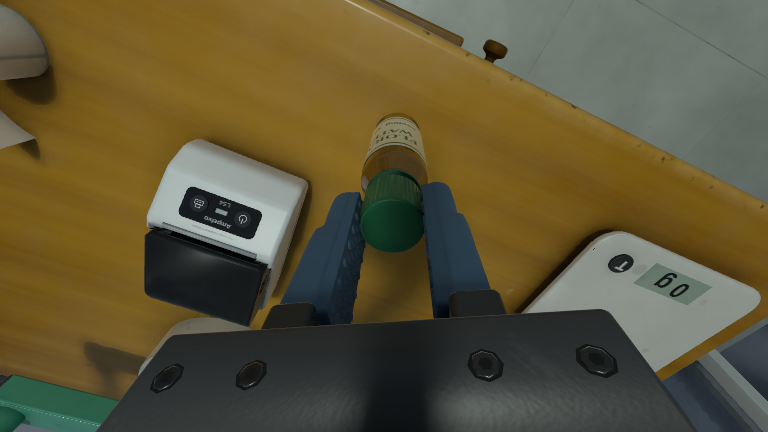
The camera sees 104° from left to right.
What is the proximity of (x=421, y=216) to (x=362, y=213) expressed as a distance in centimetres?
2.1

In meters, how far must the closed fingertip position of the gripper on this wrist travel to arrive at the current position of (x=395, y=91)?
0.116

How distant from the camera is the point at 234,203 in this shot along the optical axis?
0.202 m

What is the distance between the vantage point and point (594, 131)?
0.210 meters

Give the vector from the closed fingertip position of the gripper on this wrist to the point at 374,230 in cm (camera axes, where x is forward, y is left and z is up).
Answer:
(-1.3, 0.7, -0.9)

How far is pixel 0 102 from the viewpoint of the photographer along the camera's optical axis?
0.222 metres

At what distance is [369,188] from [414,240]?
2.7 centimetres

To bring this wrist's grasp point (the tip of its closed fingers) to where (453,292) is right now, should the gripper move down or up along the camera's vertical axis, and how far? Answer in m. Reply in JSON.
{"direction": "down", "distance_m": 0.020}

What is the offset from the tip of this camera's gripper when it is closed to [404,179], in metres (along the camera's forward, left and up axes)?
(-0.005, -0.004, 0.011)

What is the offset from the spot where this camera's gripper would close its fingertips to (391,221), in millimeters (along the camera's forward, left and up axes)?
(-15, 1, -5)

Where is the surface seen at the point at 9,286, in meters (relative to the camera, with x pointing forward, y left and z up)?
(0.325, 0.405, -0.076)

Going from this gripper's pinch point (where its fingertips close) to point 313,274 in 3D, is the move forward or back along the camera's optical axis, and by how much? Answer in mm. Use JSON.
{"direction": "back", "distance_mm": 45}

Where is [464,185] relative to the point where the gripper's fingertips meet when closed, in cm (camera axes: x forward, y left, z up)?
(11.5, -5.9, 2.0)

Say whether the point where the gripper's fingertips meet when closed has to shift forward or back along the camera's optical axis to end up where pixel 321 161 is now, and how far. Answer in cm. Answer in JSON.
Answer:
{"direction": "forward", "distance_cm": 11.2}

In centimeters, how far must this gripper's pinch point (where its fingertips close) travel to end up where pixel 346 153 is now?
12.0

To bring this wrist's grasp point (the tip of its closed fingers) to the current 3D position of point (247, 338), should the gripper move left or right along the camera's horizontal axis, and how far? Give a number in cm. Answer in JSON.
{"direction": "left", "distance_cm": 2.8}

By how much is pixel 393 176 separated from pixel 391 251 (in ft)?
0.094

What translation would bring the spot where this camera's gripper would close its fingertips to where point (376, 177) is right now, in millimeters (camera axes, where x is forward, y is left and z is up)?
(2, 7, 12)

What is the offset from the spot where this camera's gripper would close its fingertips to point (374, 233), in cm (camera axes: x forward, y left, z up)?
(-1.2, 0.7, -1.0)

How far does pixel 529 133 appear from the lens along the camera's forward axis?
21.3 centimetres
